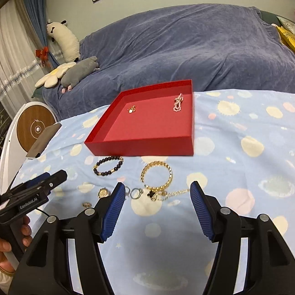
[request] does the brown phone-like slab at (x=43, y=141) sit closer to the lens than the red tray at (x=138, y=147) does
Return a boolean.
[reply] false
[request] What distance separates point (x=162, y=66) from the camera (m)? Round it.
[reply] 0.74 metres
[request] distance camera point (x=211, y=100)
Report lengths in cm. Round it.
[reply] 35 centimetres
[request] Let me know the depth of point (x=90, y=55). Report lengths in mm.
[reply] 1253 millimetres
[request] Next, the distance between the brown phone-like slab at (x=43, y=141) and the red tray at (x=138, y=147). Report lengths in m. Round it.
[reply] 0.52 metres
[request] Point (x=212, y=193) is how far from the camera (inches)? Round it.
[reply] 7 inches
